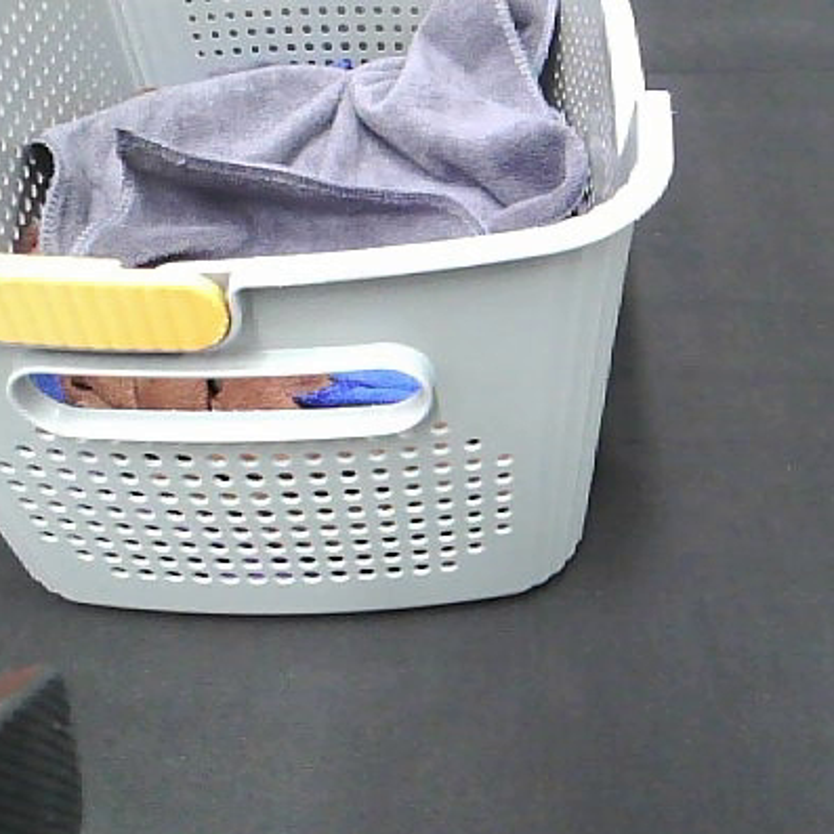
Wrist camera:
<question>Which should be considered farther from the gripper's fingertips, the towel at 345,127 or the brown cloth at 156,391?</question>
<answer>The towel</answer>
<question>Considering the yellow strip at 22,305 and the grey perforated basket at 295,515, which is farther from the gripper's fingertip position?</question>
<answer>The grey perforated basket</answer>
